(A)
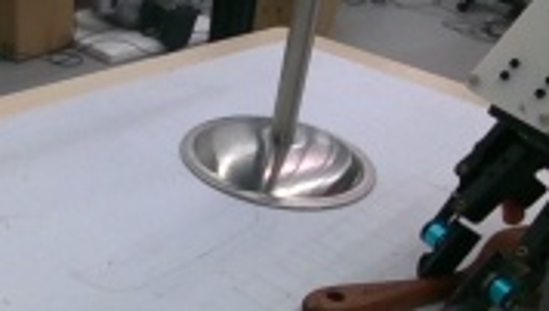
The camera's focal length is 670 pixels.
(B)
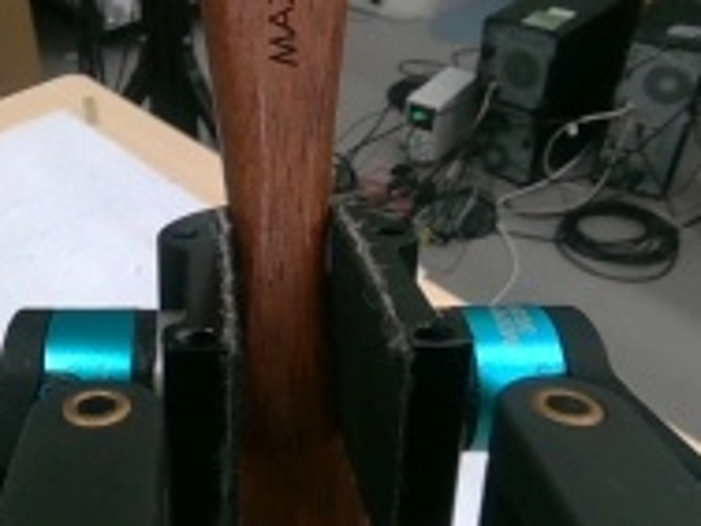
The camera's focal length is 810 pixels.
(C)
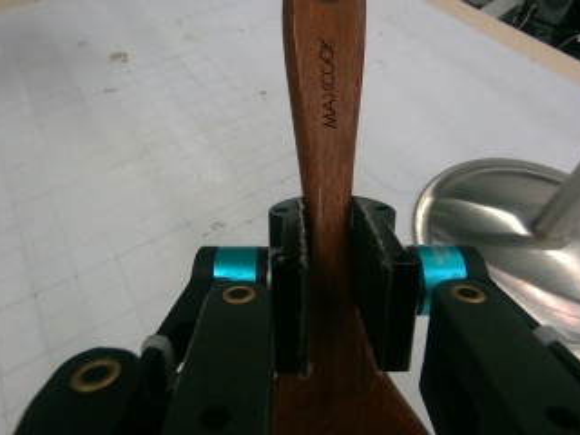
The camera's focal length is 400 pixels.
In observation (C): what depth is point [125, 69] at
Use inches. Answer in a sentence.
Point [125, 69] appears at a camera distance of 14.5 inches.
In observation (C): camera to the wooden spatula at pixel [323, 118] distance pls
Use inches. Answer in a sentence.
From the lens, the wooden spatula at pixel [323, 118] is about 3.5 inches away.
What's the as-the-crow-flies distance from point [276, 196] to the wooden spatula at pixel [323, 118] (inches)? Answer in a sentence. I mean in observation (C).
Point [276, 196] and the wooden spatula at pixel [323, 118] are 7.1 inches apart.
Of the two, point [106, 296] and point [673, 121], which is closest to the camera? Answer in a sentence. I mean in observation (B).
The nearer to the camera, of point [106, 296] and point [673, 121], is point [106, 296].
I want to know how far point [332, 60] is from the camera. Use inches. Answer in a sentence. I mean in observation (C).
The camera sees point [332, 60] at a depth of 3.5 inches.
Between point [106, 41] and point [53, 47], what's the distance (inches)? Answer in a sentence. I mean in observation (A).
The distance from point [106, 41] to point [53, 47] is 8.5 inches.
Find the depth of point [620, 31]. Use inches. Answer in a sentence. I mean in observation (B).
The z-distance from the camera to point [620, 31] is 73.1 inches.
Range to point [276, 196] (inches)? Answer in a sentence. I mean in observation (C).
The distance from the camera to point [276, 196] is 10.6 inches.
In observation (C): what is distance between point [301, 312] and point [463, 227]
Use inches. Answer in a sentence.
The segment joining point [301, 312] and point [463, 227] has a length of 8.1 inches.
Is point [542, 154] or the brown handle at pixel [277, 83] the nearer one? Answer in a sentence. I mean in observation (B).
From the camera's viewpoint, the closer of point [542, 154] and the brown handle at pixel [277, 83] is the brown handle at pixel [277, 83].
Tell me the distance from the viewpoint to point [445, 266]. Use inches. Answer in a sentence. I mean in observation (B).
Point [445, 266] lies at roughly 65.8 inches from the camera.
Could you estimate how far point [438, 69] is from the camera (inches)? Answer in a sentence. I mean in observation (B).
Point [438, 69] is at a depth of 93.7 inches.
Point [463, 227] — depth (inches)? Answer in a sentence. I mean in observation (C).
The estimated depth of point [463, 227] from the camera is 9.8 inches.
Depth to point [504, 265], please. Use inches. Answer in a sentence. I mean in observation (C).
The z-distance from the camera to point [504, 265] is 9.0 inches.
